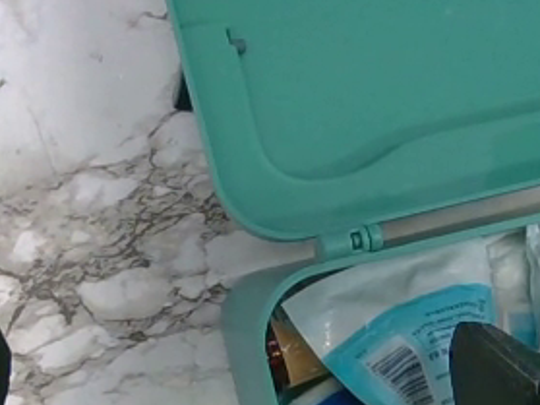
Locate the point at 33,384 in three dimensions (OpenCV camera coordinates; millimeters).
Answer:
(-104, 80, 330)

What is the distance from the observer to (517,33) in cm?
29.6

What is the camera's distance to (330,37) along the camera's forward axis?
283 millimetres

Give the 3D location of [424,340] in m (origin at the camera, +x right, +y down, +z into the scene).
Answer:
(0.058, 0.051, 0.280)

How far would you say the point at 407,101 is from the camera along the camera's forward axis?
0.919 feet

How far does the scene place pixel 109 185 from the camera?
1.127ft

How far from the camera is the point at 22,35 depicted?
341 millimetres

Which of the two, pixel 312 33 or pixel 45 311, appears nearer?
pixel 312 33

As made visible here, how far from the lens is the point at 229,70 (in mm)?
263

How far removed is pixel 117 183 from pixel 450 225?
0.519 ft

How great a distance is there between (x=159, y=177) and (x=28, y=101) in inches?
2.63

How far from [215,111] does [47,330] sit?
0.14m

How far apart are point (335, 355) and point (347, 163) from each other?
0.247 ft

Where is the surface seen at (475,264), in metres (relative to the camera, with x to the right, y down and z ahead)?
(0.084, 0.025, 0.310)

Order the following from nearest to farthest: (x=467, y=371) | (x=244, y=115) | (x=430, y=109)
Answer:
(x=467, y=371)
(x=244, y=115)
(x=430, y=109)

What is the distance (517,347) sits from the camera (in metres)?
0.12

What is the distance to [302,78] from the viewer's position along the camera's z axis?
276 mm

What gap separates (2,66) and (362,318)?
0.19m

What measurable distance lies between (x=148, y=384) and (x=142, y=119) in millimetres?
120

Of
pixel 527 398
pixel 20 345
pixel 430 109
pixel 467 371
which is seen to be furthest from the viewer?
pixel 20 345

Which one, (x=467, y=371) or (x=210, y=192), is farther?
(x=210, y=192)

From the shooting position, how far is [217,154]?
0.816ft

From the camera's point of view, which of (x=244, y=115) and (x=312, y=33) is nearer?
(x=244, y=115)
